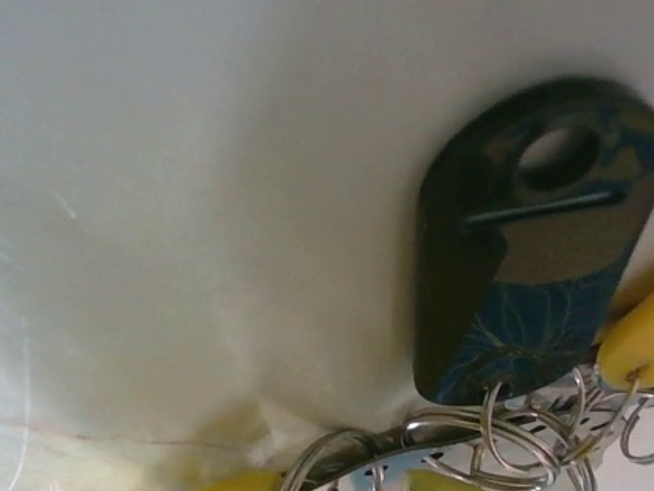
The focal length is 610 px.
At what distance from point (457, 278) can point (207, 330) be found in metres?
0.025

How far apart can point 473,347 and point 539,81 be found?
0.032 metres

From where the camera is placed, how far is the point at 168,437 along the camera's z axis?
0.253ft

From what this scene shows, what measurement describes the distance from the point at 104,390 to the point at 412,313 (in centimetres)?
3.5

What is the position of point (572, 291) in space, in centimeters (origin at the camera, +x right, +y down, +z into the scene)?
(2.6, 0.5, 6.3)

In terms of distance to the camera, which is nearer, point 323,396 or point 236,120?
point 236,120

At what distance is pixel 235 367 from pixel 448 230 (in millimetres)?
29

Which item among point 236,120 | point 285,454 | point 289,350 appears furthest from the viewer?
point 285,454

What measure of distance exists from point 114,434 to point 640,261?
0.220 feet

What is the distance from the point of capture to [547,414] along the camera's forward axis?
0.096 metres

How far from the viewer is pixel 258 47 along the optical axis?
0.038 m

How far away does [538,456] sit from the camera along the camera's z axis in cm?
9.8

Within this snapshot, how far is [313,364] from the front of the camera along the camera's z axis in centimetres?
7.2

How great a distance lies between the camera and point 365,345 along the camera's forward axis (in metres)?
0.071

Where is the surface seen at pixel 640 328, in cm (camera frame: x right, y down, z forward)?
(3.9, 1.0, 7.5)

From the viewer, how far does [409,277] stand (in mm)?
63

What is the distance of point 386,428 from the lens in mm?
93

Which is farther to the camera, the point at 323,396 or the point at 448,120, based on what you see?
the point at 323,396

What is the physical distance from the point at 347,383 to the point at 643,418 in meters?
0.081

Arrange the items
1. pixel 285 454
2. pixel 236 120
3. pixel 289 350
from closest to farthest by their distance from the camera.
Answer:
pixel 236 120 → pixel 289 350 → pixel 285 454

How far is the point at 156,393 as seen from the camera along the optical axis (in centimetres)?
6.8

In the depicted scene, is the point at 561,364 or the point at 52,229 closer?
the point at 52,229

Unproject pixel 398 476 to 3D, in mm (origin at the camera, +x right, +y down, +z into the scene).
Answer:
(12, 38, 99)
